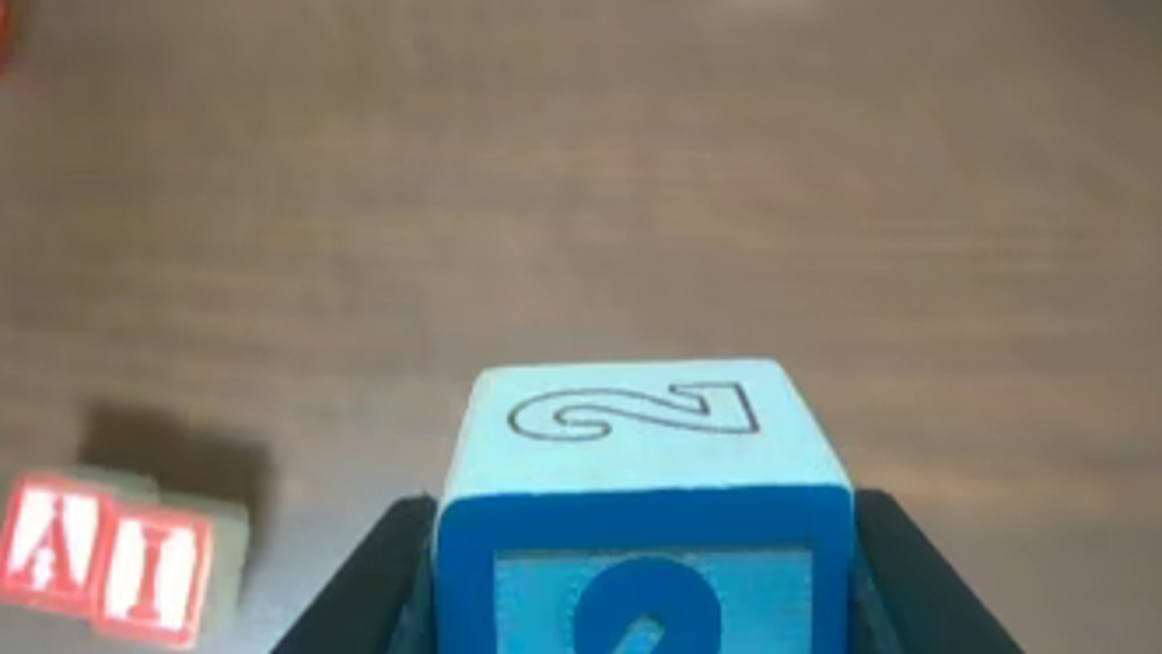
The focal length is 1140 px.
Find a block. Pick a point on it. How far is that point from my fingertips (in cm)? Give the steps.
Where the fingertips would meet: at (623, 584), depth ≈ 9.5 cm
Block: at (649, 501), depth ≈ 7.8 cm
Forward = object depth - fingertip depth = 7.8 - 9.5 = -1.7 cm
Right of the fingertips ≈ 0.2 cm
Down from the fingertips ≈ -1.2 cm
Total distance = sqrt(forward^2 + right^2 + down^2) = sqrt((-1.7)^2 + 0.2^2 + (-1.2)^2) = 2.1 cm
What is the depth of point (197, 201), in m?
0.366
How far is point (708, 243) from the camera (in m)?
0.356
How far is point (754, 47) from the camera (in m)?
0.365
